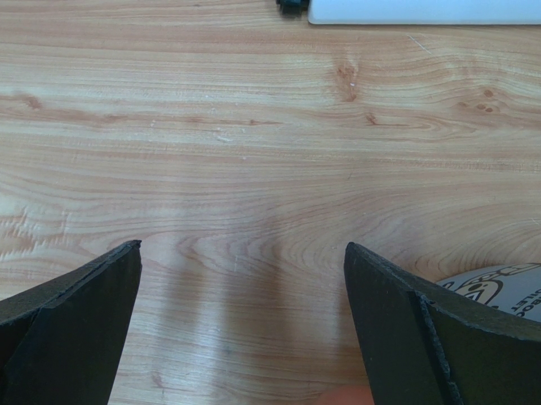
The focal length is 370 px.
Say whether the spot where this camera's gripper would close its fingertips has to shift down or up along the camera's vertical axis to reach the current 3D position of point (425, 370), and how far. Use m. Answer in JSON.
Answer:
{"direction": "down", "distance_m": 0.019}

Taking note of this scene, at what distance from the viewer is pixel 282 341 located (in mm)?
216

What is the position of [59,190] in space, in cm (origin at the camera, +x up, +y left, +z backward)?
(0.8, 13.6, -22.6)

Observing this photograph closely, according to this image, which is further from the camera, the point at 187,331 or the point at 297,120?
the point at 297,120

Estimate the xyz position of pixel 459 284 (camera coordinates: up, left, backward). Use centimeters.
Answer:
(-4.4, -10.0, -20.0)

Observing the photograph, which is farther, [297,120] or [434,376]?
[297,120]

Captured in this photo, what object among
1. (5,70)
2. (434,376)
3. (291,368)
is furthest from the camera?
(5,70)

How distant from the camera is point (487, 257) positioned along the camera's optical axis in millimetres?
229

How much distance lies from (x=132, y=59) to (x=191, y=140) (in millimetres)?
72

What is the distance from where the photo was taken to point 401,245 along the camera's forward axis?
22.8 centimetres

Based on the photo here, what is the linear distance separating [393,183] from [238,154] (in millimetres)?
99

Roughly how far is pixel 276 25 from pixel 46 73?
6.34 inches

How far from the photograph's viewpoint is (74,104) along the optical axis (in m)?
0.236

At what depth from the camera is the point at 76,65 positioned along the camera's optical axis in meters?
0.241

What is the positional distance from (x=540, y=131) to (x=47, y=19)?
339 mm

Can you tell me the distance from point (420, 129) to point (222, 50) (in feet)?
0.459

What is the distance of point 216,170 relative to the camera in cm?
23.2

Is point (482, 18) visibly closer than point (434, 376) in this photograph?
No

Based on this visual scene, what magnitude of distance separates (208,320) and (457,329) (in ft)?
0.543

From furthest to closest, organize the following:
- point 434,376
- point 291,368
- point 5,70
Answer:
point 5,70 > point 291,368 > point 434,376

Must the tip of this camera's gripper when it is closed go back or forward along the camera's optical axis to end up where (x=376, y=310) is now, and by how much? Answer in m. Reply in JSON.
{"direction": "back", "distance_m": 0.032}

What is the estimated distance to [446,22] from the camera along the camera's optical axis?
24.8 cm

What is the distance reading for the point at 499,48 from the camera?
253 millimetres

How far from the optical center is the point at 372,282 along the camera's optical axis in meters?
0.120

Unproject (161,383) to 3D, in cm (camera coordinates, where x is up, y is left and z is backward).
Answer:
(-10.7, 6.4, -20.9)

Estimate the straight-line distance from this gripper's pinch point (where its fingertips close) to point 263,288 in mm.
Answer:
79

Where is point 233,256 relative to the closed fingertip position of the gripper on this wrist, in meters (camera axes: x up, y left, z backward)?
(-0.013, 0.012, -0.075)
